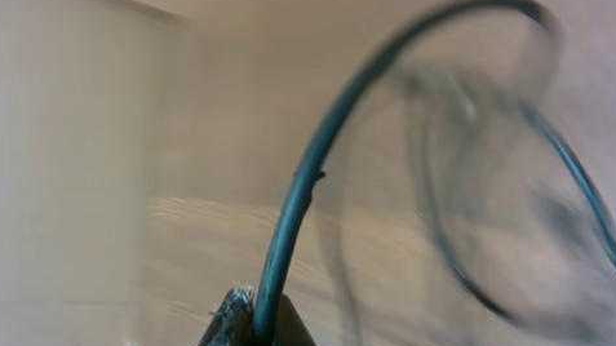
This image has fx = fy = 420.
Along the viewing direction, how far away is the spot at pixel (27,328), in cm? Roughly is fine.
74 cm

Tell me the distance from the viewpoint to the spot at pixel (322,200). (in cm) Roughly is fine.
42 cm

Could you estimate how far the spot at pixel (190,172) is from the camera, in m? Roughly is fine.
0.72 m

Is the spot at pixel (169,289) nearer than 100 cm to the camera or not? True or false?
true

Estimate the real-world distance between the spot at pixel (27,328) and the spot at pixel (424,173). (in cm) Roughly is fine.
79 cm

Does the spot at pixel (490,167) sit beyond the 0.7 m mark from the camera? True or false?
false

